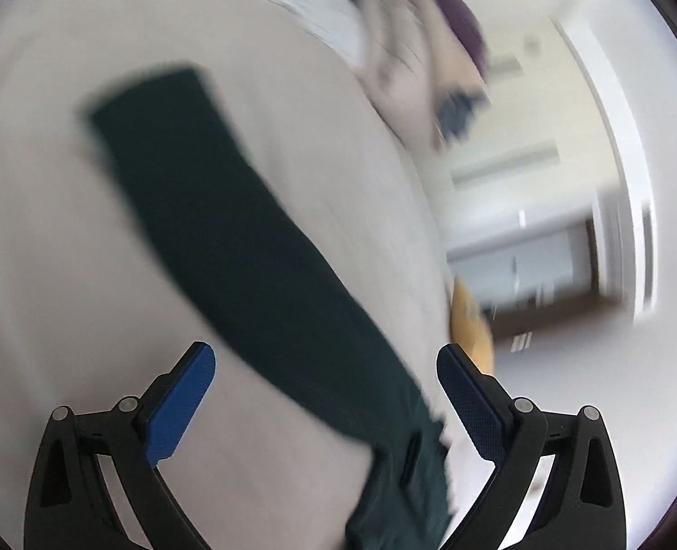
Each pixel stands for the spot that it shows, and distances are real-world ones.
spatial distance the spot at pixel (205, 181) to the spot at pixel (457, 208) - 2266 mm
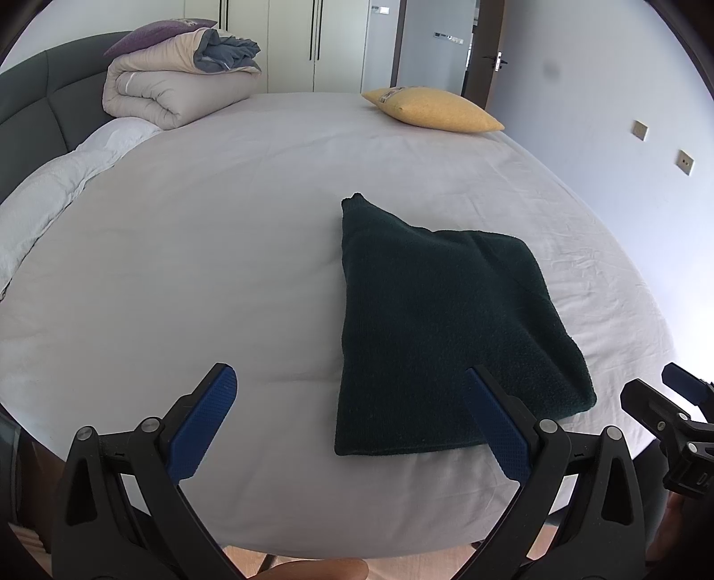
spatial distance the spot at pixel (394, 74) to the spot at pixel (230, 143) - 2526 mm
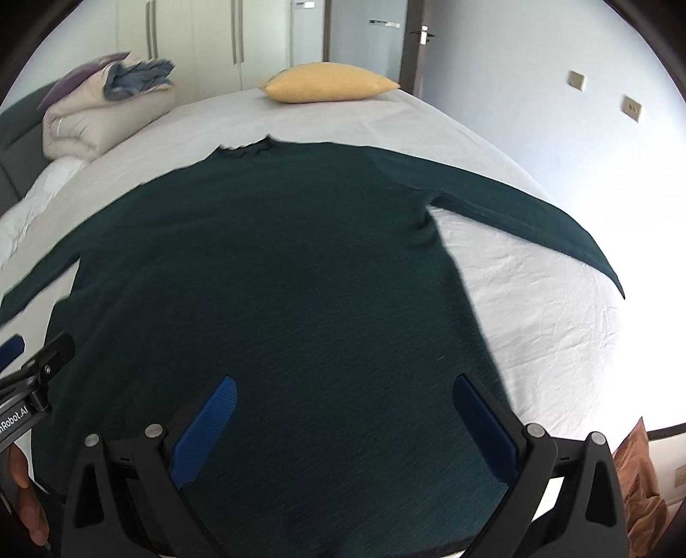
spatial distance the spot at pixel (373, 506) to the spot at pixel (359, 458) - 33 mm
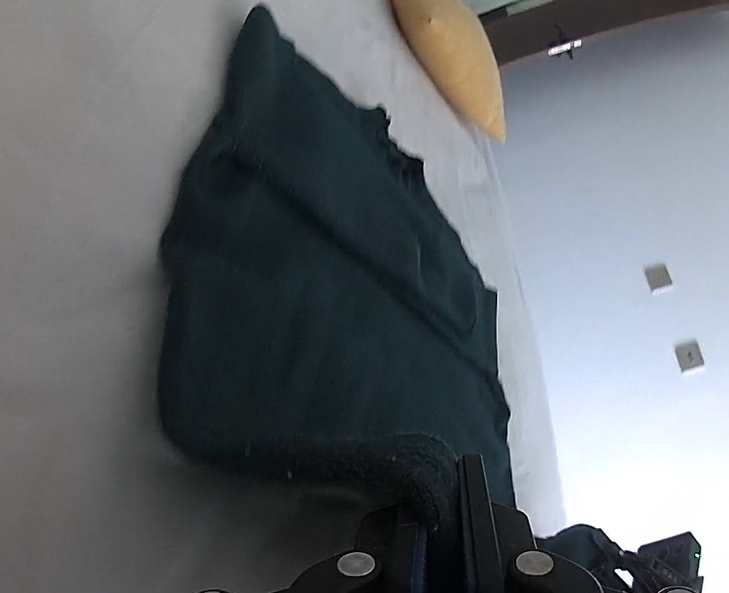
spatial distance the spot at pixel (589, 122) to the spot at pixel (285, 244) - 2304 mm
